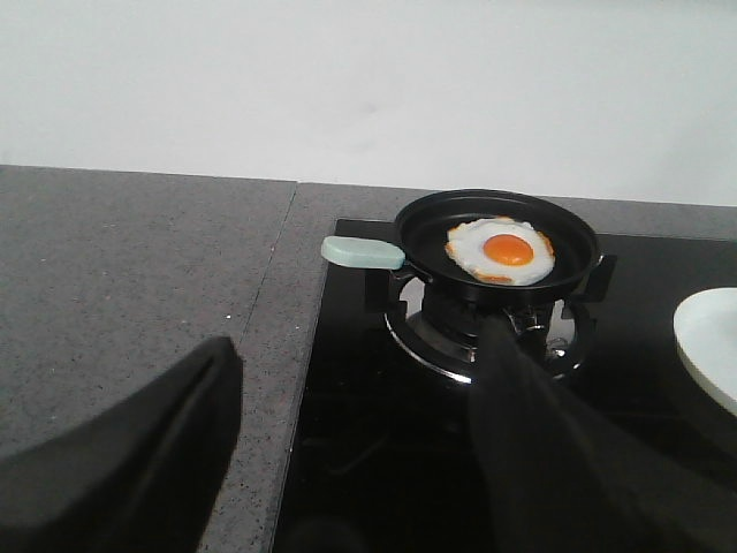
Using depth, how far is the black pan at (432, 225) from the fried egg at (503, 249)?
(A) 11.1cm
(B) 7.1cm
B
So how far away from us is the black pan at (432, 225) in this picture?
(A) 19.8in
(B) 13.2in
A
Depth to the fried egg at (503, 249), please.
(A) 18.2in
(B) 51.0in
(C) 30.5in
A
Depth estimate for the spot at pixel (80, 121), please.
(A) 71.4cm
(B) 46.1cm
A
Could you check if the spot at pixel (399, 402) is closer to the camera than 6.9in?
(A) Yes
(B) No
B
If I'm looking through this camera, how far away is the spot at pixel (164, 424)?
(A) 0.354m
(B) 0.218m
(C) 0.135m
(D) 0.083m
D
